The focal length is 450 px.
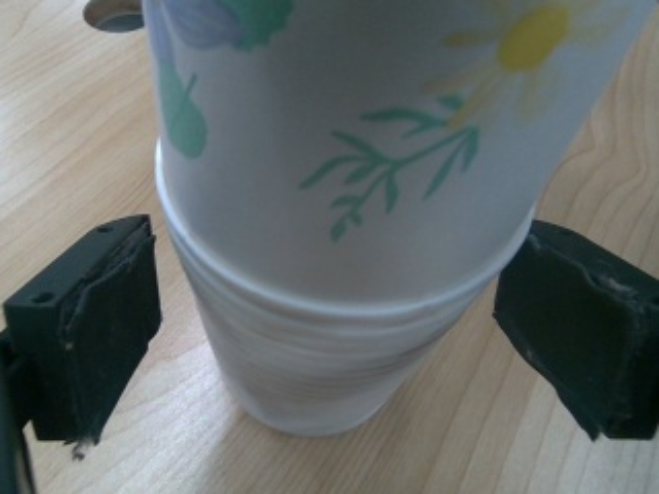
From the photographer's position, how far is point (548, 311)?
3.45 inches

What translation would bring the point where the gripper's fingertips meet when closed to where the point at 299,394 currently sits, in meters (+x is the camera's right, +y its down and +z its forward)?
(-0.010, 0.035, 0.002)

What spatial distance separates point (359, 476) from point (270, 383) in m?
0.07

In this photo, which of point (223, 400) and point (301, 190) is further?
point (223, 400)

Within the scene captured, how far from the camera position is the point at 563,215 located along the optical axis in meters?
0.23

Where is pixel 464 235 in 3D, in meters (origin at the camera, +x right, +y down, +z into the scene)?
(0.018, -0.002, 0.061)

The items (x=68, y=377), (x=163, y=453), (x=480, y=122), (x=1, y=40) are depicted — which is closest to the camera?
(x=480, y=122)

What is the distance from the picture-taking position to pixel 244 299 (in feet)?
0.23

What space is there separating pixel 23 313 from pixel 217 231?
0.03 m

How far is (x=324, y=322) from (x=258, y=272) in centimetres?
1.3

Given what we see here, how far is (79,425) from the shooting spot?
7.1 centimetres

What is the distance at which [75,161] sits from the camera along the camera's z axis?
213mm

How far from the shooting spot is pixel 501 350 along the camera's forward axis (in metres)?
0.18

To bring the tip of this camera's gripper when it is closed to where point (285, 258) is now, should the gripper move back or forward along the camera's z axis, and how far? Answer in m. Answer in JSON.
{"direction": "back", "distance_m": 0.050}

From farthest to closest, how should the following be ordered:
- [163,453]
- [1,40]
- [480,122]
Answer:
1. [1,40]
2. [163,453]
3. [480,122]

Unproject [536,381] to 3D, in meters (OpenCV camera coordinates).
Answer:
(0.080, 0.052, 0.178)

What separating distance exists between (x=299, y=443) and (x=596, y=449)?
0.11 meters

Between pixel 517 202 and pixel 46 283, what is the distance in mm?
75

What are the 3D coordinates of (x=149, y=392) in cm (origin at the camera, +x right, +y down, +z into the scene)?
(-6.6, 5.3, 15.9)

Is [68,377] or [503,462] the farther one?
[503,462]

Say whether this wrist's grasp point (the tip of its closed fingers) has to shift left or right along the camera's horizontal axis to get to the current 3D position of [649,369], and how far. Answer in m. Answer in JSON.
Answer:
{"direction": "right", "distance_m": 0.048}

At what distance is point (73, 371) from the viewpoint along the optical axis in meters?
0.07

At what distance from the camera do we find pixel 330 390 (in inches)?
4.29

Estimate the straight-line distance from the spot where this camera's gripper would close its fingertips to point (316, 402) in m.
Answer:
0.04

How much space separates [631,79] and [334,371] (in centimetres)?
30.4

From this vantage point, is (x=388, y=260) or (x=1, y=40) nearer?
(x=388, y=260)

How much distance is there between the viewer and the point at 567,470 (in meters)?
0.16
